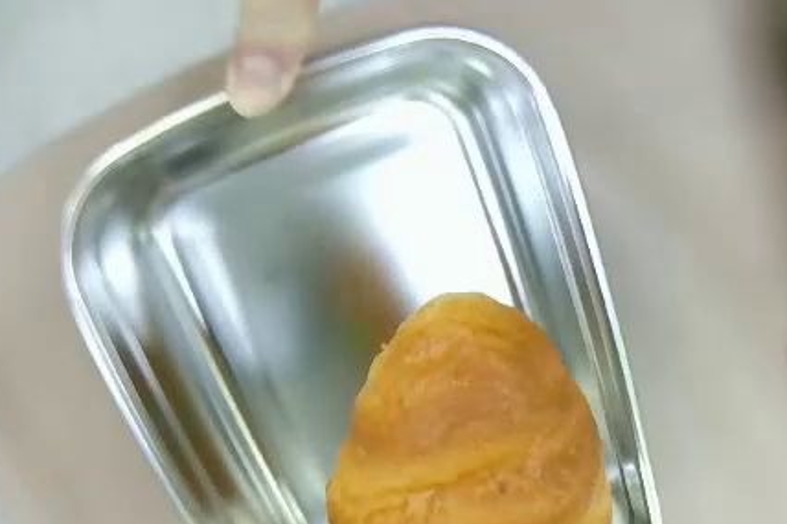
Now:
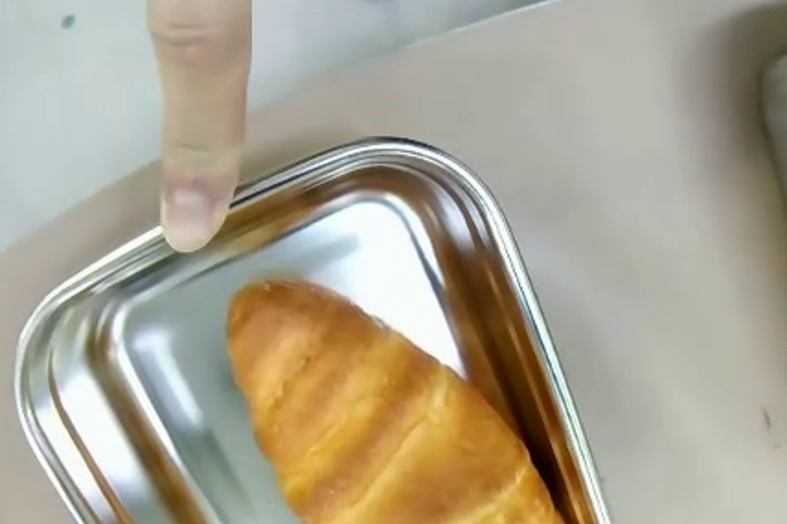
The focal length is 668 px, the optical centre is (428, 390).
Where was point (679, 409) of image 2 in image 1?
[708, 336]
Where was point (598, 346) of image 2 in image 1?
[633, 265]
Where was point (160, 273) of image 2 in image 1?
[209, 159]
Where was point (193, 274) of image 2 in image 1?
[242, 163]
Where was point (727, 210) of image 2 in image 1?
[762, 146]
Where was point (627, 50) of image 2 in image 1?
out of view
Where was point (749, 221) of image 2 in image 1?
[782, 159]
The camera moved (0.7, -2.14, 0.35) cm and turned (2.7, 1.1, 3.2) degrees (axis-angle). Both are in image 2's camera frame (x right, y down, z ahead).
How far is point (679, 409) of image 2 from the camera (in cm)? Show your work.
Same point in image 1: (708, 336)
Lens distortion: too large to triangulate
Depth by eye ≈ 23.3 cm
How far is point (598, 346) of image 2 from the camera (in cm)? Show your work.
Same point in image 1: (633, 265)
Lens distortion: too large to triangulate
Depth by eye ≈ 22.1 cm
